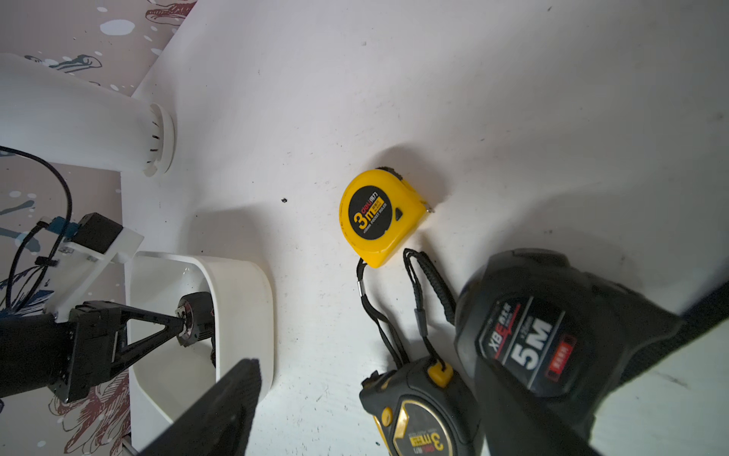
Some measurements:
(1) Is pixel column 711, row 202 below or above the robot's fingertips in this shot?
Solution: Above
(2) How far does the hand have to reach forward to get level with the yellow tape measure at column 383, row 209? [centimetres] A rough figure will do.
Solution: 10 cm
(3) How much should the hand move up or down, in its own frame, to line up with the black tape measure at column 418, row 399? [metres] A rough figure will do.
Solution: 0.06 m down
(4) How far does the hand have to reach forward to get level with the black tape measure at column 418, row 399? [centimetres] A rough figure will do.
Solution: 3 cm
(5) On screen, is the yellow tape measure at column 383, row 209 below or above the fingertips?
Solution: Above
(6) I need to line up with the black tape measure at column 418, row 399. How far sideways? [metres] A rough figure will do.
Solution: 0.03 m right
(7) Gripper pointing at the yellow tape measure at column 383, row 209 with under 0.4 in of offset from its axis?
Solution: No
